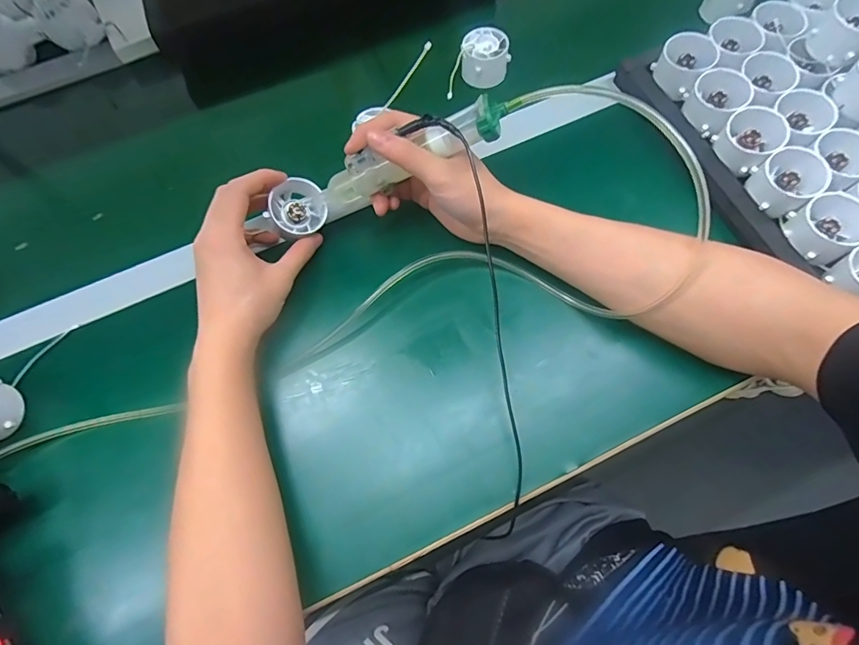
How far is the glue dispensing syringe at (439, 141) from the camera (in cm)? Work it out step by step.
Endpoints: (323, 194), (502, 111)
Actual span: about 15.8 cm
Span in the image = sqrt((502 - 323)^2 + (194 - 111)^2) = 197 px
Focal length: about 440 px
Depth = focal length * actual span / span in the image = 440 * 15.8 / 197 = 35.3 cm
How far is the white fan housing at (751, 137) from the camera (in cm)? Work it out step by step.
Endpoints: (721, 161), (780, 114)
Actual span: about 6.9 cm
Span in the image = sqrt((780 - 721)^2 + (161 - 114)^2) = 75 px
Depth = focal length * actual span / span in the image = 440 * 6.9 / 75 = 40.5 cm
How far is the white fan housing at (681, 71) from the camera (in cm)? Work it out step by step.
Endpoints: (709, 36), (660, 88)
Actual span: about 7.0 cm
Span in the image = sqrt((709 - 660)^2 + (88 - 36)^2) = 71 px
Depth = focal length * actual span / span in the image = 440 * 7.0 / 71 = 43.4 cm
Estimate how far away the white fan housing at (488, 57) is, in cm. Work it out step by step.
Endpoints: (485, 26), (485, 89)
Actual span: about 7.0 cm
Span in the image = 89 - 26 = 63 px
Depth = focal length * actual span / span in the image = 440 * 7.0 / 63 = 48.9 cm
